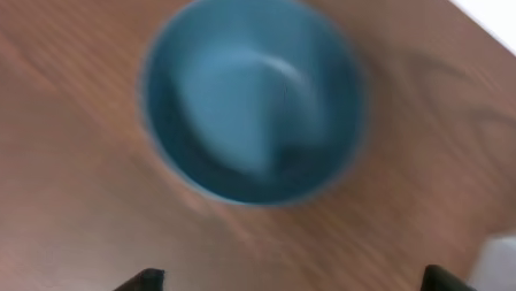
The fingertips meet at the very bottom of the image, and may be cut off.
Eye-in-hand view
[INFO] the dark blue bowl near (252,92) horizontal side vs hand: left
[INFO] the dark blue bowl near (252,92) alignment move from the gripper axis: left 1.2 inches, then down 1.1 inches
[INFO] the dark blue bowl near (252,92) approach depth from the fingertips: 10.3 inches
